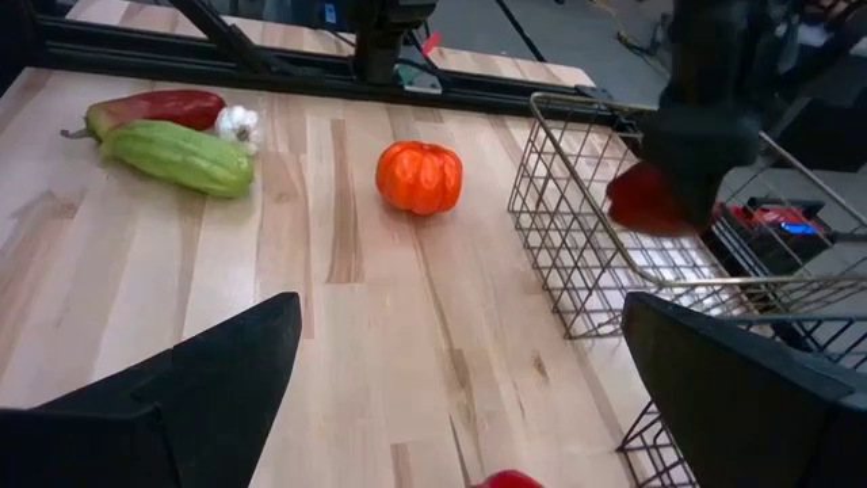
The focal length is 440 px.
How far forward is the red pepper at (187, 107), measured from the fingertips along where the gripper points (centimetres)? 34.2
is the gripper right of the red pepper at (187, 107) Yes
